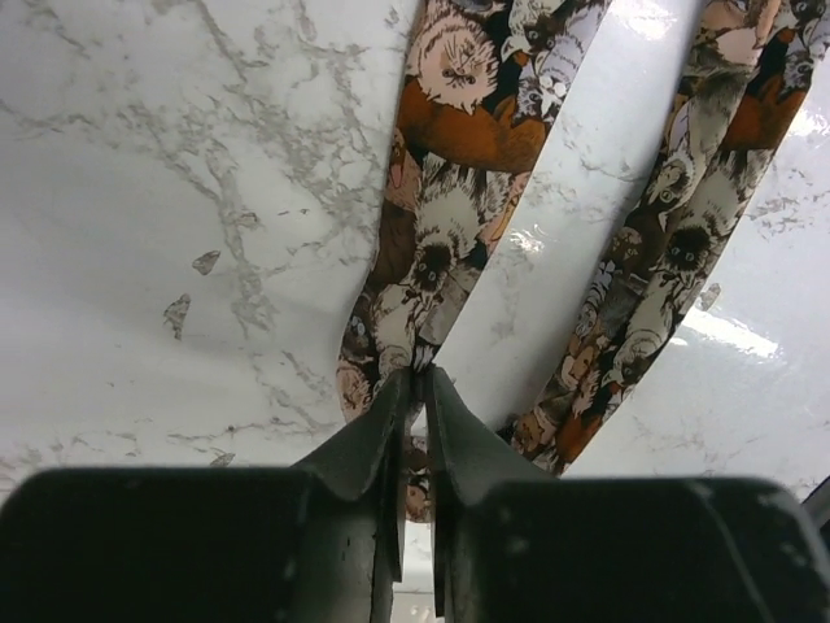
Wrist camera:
**Along the viewing direction, how far away is the cat-print fabric necktie at (x=658, y=260)?
Options: 158 millimeters | 302 millimeters**
158 millimeters

**Gripper needs to go left or right to reach the cat-print fabric necktie at (x=658, y=260)?
Options: left | right**
right

